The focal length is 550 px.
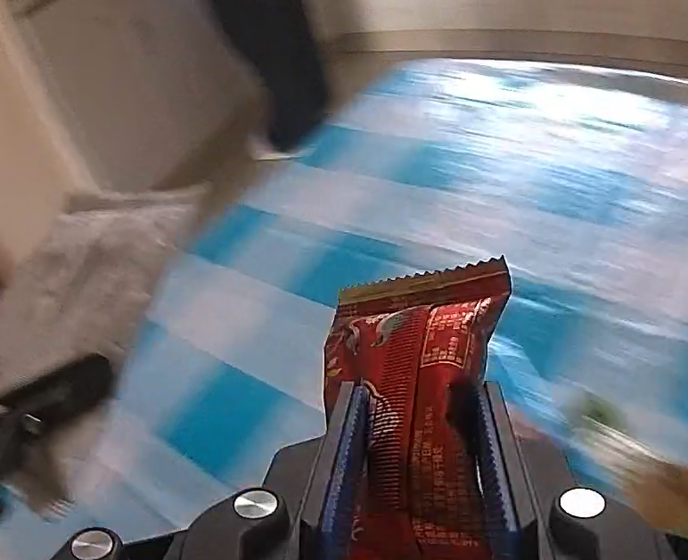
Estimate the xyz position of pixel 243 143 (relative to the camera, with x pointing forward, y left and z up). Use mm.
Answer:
(1758, 338, 445)

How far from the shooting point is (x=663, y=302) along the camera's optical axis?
23.8cm

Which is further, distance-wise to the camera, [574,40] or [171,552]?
[574,40]

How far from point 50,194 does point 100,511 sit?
95.8 centimetres

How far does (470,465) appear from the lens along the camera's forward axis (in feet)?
0.34

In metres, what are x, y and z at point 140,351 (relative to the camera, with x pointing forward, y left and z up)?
(0.318, 0.125, -0.044)

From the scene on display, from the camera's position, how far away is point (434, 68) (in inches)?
19.49

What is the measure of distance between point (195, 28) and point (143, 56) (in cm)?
20.9

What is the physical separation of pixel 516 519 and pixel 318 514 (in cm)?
3.0

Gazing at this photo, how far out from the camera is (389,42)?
197.5 centimetres

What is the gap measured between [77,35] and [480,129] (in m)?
1.24

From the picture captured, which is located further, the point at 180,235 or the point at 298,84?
the point at 298,84

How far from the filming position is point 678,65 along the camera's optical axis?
1.43 m

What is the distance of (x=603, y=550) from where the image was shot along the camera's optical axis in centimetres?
6.3

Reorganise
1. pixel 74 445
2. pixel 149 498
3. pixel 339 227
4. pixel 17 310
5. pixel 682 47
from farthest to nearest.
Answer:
pixel 682 47, pixel 339 227, pixel 149 498, pixel 17 310, pixel 74 445

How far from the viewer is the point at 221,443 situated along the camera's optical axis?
0.26m

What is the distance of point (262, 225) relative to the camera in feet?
1.23
